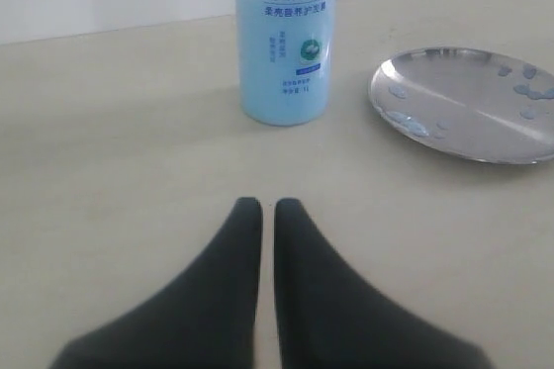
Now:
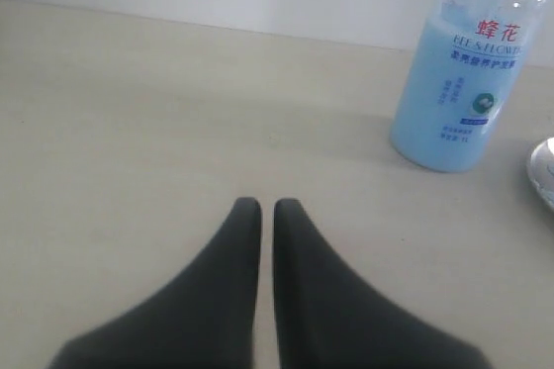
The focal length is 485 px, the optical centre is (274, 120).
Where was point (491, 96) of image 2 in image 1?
[315, 41]
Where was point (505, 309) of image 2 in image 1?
[373, 237]
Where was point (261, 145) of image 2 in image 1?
[109, 157]
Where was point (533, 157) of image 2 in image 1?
[373, 85]
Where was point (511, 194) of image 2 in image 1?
[362, 125]
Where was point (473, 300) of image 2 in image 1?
[344, 240]
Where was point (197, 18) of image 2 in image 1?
[7, 37]
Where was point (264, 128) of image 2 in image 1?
[109, 137]
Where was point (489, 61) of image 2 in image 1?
[301, 9]
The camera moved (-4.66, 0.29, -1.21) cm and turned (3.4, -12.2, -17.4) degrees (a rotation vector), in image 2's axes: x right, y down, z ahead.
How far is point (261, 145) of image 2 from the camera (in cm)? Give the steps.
Match in image 1: (109, 157)
Lens distortion: small
Without the rotation = (109, 157) rotated by (-3.4, 12.2, 17.4) degrees = (209, 150)
Shift in x = 209 - 261 = -52 px
Pixels from centre = 209 - 274 = -65 px
Depth = (focal length · move right - pixels from centre · move ahead) / shift = (485 · (-4.66) - (-65) · (-1.21)) / (-52) = (-2260.1 - 78.65) / (-52) = -2338.75 / (-52) = 45.0 cm
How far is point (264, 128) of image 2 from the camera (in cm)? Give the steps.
Match in image 1: (109, 137)
Lens distortion: small
Without the rotation = (109, 137) rotated by (-3.4, 12.2, 17.4) degrees = (215, 131)
Shift in x = 215 - 264 = -49 px
Pixels from centre = 215 - 274 = -59 px
Depth = (focal length · move right - pixels from centre · move ahead) / shift = (485 · (-4.66) - (-59) · (-1.21)) / (-49) = (-2260.1 - 71.39) / (-49) = -2331.49 / (-49) = 47.6 cm
